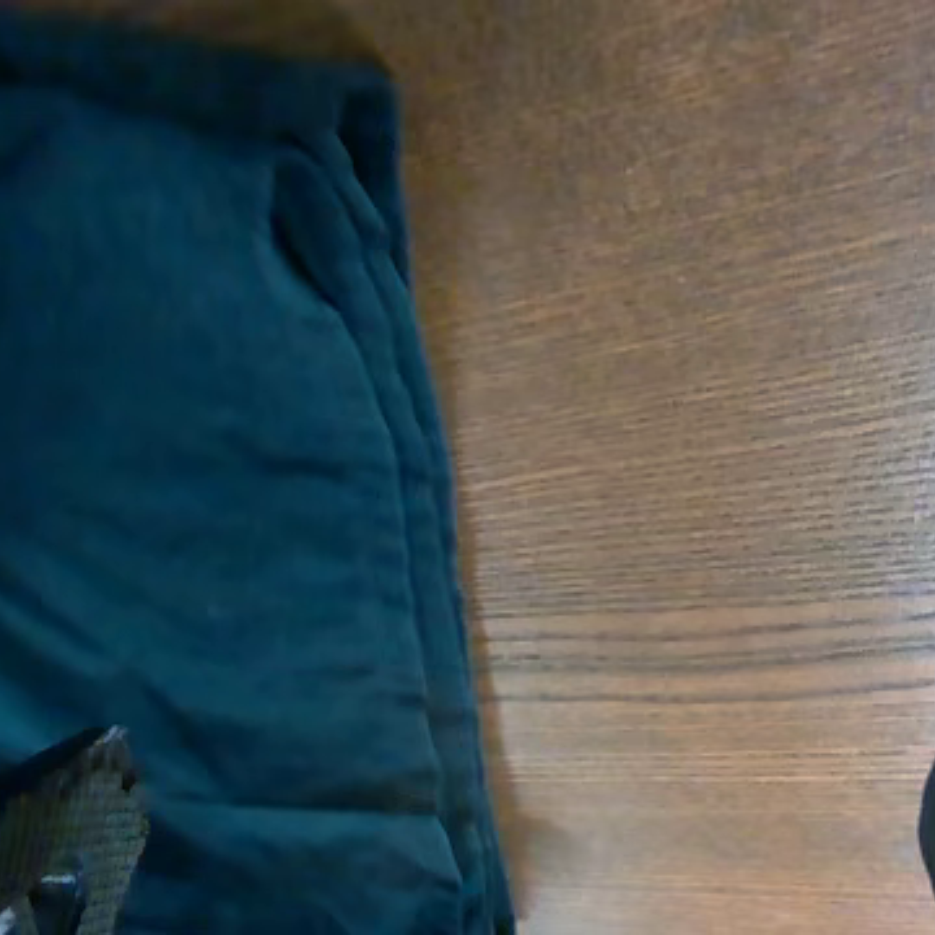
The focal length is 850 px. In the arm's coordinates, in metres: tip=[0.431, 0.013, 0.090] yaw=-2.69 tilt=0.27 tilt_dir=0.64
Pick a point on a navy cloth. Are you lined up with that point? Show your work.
Navy cloth: at (81, 502)
Spot straight below the gripper: (656, 422)
Error right in the image ≈ -0.153 m
Error up in the image ≈ -0.041 m
Image right, in the arm's axes = (cos(yaw), sin(yaw)) = (cos(-2.69), sin(-2.69)) = (-0.900, -0.436)
Image up, in the arm's axes = (-sin(yaw), cos(yaw)) = (0.436, -0.900)
Move = error right * image right + error up * image up = -0.153 * (-0.900, -0.436) + (-0.041) * (0.436, -0.900) = (0.120, 0.104) m
New position = tip + move = (0.431, 0.013) + (0.120, 0.104) = (0.551, 0.117) m
Distance to move = sqrt(0.120^2 + 0.104^2) = 0.159 m
Lined up (within 0.02 m)? 0.159 >= 0.02, so no
